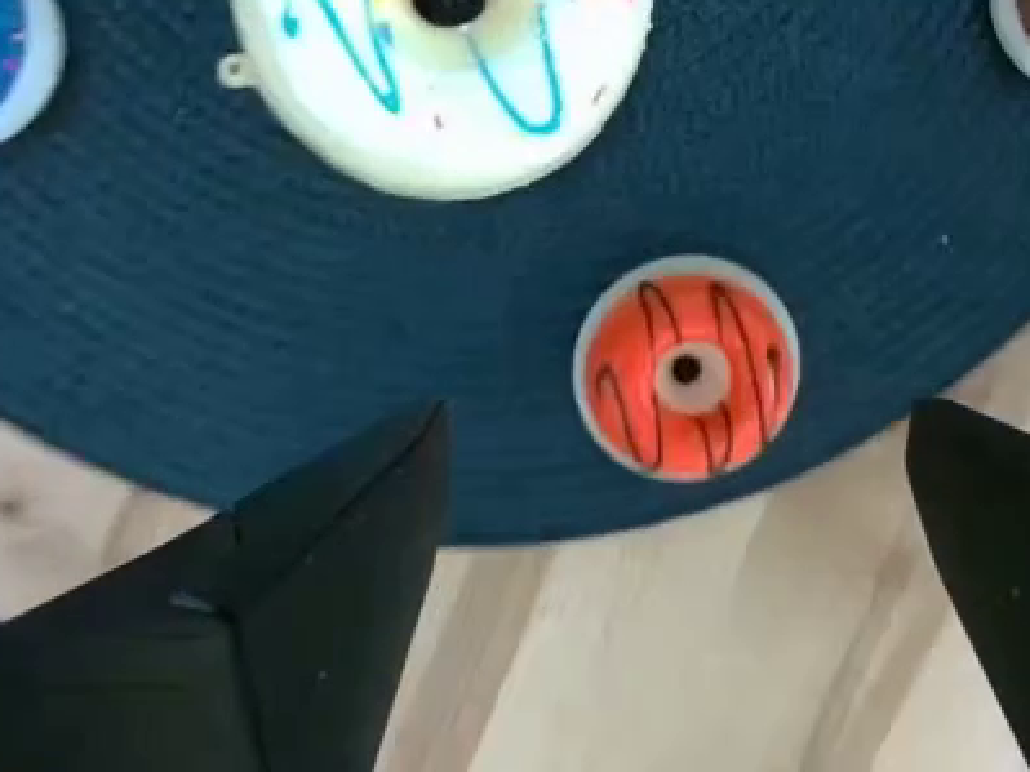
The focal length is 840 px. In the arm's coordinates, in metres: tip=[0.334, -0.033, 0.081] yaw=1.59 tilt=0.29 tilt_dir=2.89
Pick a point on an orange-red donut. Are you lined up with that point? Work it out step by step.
Orange-red donut: pixel (685, 370)
Going straight down, the gripper lands at: (640, 363)
Offset right in the picture ≈ 0.010 m
Offset up in the picture ≈ -0.001 m
Picture right, in the arm's axes = (cos(yaw), sin(yaw)) = (cos(1.59), sin(1.59)) = (-0.019, 1.000)
Picture up, in the arm's axes = (-sin(yaw), cos(yaw)) = (-1.000, -0.019)
Move = offset right × picture right + offset up × picture up = 0.010 × (-0.019, 1.000) + (-0.001) × (-1.000, -0.019) = (0.001, 0.010) m
Goal = tip + move = (0.334, -0.033) + (0.001, 0.010) = (0.335, -0.023) m
Length of the move = √(0.001² + 0.010²) = 0.010 m
Lined up (within 0.02 m)? 0.010 < 0.02, so yes
